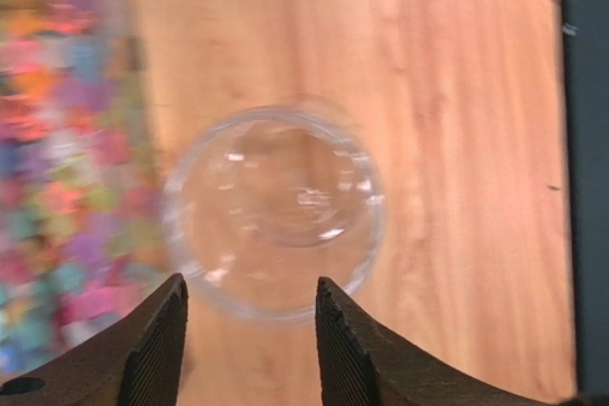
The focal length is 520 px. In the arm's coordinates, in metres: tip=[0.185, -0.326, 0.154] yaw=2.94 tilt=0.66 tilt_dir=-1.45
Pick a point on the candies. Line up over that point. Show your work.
Candies: at (11, 168)
Going straight down, the gripper lands at: (316, 188)
Gap right in the image ≈ -0.183 m
Gap up in the image ≈ 0.005 m
Image right, in the arm's axes = (cos(yaw), sin(yaw)) = (cos(2.94), sin(2.94)) = (-0.980, 0.200)
Image up, in the arm's axes = (-sin(yaw), cos(yaw)) = (-0.200, -0.980)
Move = gap right × image right + gap up × image up = -0.183 × (-0.980, 0.200) + 0.005 × (-0.200, -0.980) = (0.178, -0.042) m
Target = tip + move = (0.185, -0.326) + (0.178, -0.042) = (0.363, -0.368) m
Length of the move = √(0.178² + (-0.042)²) = 0.183 m
Already lined up (within 0.02 m)? 0.183 ≥ 0.02, so no
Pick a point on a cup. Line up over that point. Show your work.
Cup: at (275, 210)
Going straight down, the gripper lands at: (316, 188)
Gap right in the image ≈ -0.023 m
Gap up in the image ≈ -0.014 m
Image right, in the arm's axes = (cos(yaw), sin(yaw)) = (cos(2.94), sin(2.94)) = (-0.980, 0.200)
Image up, in the arm's axes = (-sin(yaw), cos(yaw)) = (-0.200, -0.980)
Move = gap right × image right + gap up × image up = -0.023 × (-0.980, 0.200) + (-0.014) × (-0.200, -0.980) = (0.025, 0.009) m
Target = tip + move = (0.185, -0.326) + (0.025, 0.009) = (0.210, -0.317) m
Length of the move = √(0.025² + 0.009²) = 0.027 m
Already lined up (within 0.02 m)? 0.027 ≥ 0.02, so no
